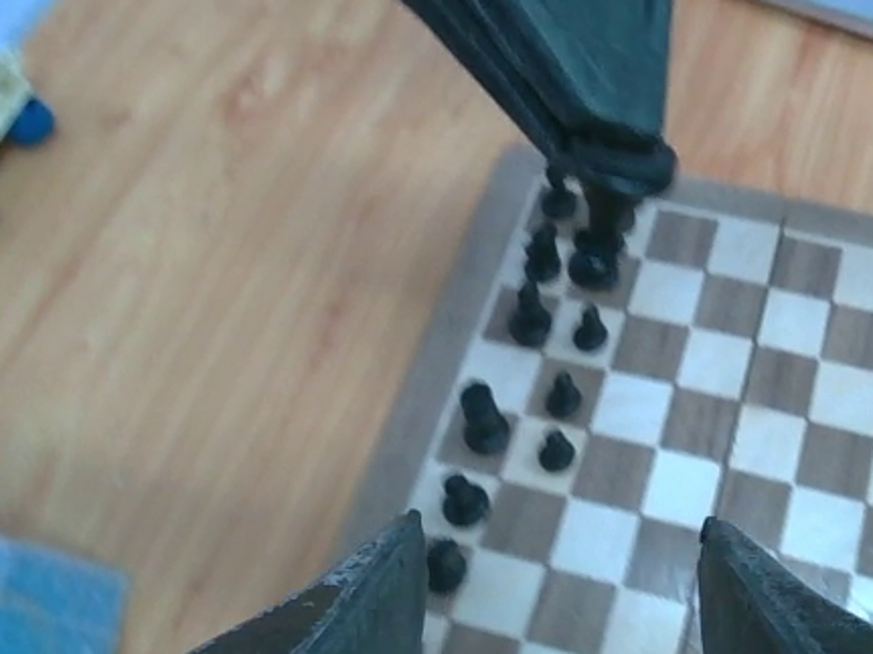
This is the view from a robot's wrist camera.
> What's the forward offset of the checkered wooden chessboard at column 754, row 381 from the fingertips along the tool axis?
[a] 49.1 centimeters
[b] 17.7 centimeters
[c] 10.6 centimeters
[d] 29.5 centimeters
[b]
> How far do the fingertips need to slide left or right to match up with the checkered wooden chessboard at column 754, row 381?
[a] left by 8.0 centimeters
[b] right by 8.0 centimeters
[b]
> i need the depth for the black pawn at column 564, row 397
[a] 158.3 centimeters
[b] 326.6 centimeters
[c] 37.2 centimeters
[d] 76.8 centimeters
[c]
